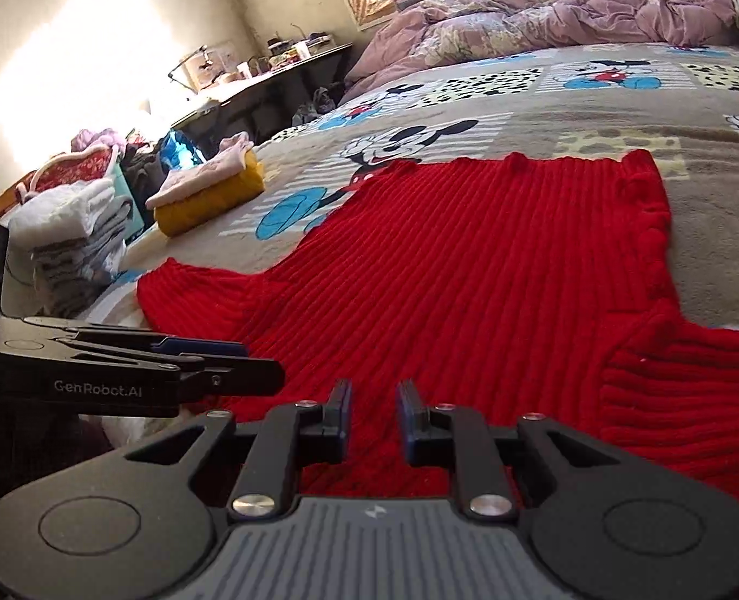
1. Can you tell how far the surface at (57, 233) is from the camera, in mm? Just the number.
450
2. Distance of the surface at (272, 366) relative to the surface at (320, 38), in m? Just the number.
2.066
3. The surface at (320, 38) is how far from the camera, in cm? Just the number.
173.4
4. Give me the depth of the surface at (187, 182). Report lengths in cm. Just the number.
56.1
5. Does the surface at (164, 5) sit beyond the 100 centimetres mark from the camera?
yes
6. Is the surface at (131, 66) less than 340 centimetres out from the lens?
yes
